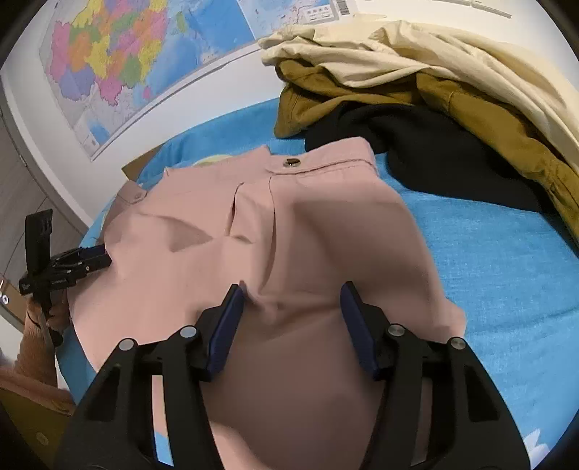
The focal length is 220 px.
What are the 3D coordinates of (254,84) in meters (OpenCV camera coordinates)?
(-0.061, -0.265, 0.327)

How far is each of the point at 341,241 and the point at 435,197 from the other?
0.097m

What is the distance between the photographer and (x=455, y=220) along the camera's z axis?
0.135m

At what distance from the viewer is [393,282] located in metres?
0.107

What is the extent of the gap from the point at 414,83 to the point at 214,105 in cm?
36.2

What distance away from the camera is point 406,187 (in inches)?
6.60

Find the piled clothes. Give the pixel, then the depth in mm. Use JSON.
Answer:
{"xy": [416, 72], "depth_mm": 140}

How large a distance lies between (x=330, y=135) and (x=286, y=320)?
0.595 ft

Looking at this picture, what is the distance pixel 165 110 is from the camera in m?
0.391

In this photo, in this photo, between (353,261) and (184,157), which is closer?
(353,261)

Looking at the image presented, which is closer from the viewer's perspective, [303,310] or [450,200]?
[303,310]

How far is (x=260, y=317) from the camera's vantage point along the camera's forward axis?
117 mm

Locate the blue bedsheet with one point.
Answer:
[507,253]

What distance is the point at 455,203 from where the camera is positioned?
14.1 cm

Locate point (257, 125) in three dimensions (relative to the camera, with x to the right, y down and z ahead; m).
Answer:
(-0.057, -0.200, 0.371)

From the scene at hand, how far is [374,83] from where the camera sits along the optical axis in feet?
0.561

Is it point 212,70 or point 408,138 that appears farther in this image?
point 212,70

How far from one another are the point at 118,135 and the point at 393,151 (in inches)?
27.28

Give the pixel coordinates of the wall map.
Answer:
(127, 54)

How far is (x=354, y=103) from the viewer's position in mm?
194
